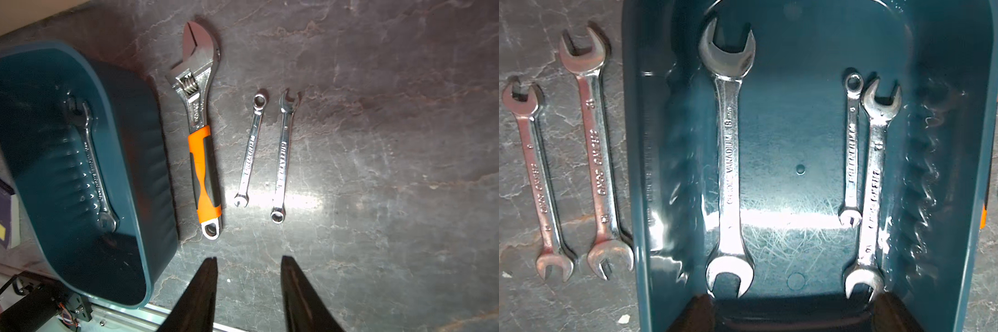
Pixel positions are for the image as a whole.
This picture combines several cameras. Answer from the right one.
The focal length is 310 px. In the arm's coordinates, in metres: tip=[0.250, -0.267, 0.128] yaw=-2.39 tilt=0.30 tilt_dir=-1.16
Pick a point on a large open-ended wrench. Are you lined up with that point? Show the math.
Large open-ended wrench: pixel (730, 155)
Where the gripper would land: (776, 181)
Error right in the picture ≈ -0.029 m
Error up in the picture ≈ 0.019 m
Picture right, in the arm's axes = (cos(yaw), sin(yaw)) = (cos(-2.39), sin(-2.39)) = (-0.731, -0.683)
Picture up, in the arm's axes = (-sin(yaw), cos(yaw)) = (0.683, -0.731)
Move = error right * picture right + error up * picture up = -0.029 * (-0.731, -0.683) + 0.019 * (0.683, -0.731) = (0.034, 0.006) m
Goal = tip + move = (0.250, -0.267) + (0.034, 0.006) = (0.284, -0.261) m
Distance to move = sqrt(0.034^2 + 0.006^2) = 0.035 m
Lined up (within 0.02 m)? 0.035 >= 0.02, so no
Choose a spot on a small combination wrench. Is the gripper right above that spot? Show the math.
Small combination wrench: pixel (853, 151)
Where the gripper would land: (776, 181)
Error right in the picture ≈ 0.050 m
Error up in the picture ≈ 0.019 m
Picture right, in the arm's axes = (cos(yaw), sin(yaw)) = (cos(-2.39), sin(-2.39)) = (-0.731, -0.683)
Picture up, in the arm's axes = (-sin(yaw), cos(yaw)) = (0.683, -0.731)
Move = error right * picture right + error up * picture up = 0.050 * (-0.731, -0.683) + 0.019 * (0.683, -0.731) = (-0.024, -0.048) m
Goal = tip + move = (0.250, -0.267) + (-0.024, -0.048) = (0.226, -0.315) m
Distance to move = sqrt((-0.024)^2 + (-0.048)^2) = 0.054 m
Lined up (within 0.02 m)? 0.054 >= 0.02, so no
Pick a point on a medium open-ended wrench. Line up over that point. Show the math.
Medium open-ended wrench: pixel (872, 189)
Where the gripper would land: (776, 181)
Error right in the picture ≈ 0.065 m
Error up in the picture ≈ -0.006 m
Picture right, in the arm's axes = (cos(yaw), sin(yaw)) = (cos(-2.39), sin(-2.39)) = (-0.731, -0.683)
Picture up, in the arm's axes = (-sin(yaw), cos(yaw)) = (0.683, -0.731)
Move = error right * picture right + error up * picture up = 0.065 * (-0.731, -0.683) + (-0.006) * (0.683, -0.731) = (-0.052, -0.040) m
Goal = tip + move = (0.250, -0.267) + (-0.052, -0.040) = (0.198, -0.307) m
Distance to move = sqrt((-0.052)^2 + (-0.040)^2) = 0.066 m
Lined up already (within 0.02 m)? 0.066 >= 0.02, so no
